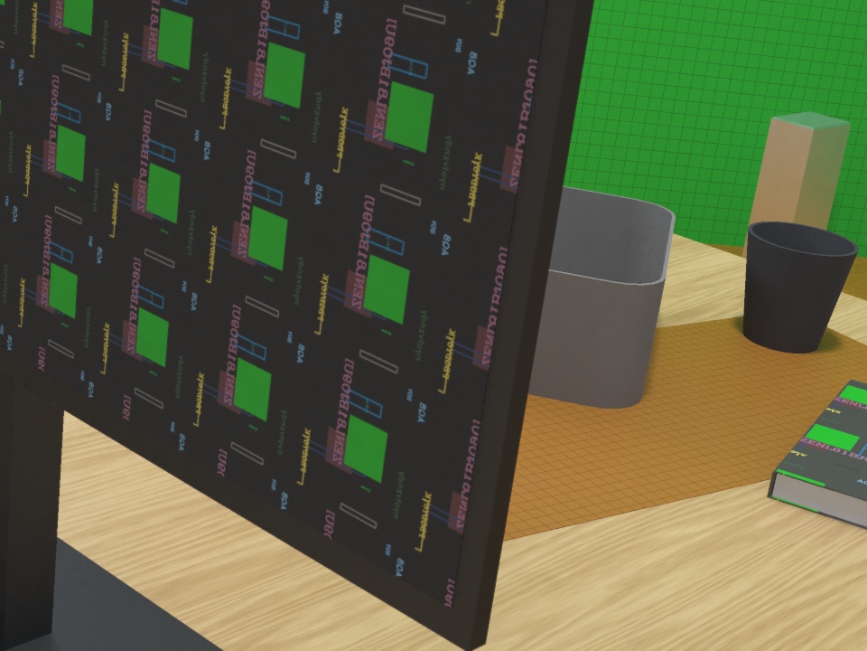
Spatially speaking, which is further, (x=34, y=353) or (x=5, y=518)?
(x=5, y=518)

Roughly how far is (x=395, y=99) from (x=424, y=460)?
108mm

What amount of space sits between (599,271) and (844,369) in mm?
209

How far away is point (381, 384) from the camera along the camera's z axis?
468 millimetres

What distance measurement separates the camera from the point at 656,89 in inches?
140.12

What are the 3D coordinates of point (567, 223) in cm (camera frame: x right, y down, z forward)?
(10.8, -8.2, 124.2)

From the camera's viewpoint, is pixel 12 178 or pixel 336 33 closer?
pixel 336 33

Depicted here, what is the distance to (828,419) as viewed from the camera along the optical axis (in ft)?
3.376

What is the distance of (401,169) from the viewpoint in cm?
44.7

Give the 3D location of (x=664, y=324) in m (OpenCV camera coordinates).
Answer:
(0.185, -0.001, 1.228)

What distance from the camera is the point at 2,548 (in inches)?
25.66

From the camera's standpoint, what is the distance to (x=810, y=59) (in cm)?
358.8

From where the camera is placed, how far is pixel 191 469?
1.769 feet

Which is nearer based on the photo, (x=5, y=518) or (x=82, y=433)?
(x=5, y=518)

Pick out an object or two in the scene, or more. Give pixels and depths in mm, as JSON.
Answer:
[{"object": "cup", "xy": [793, 284], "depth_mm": 1175}]

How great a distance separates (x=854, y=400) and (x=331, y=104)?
70.1 centimetres

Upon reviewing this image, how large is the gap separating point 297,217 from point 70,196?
0.119 metres

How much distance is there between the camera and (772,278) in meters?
1.181
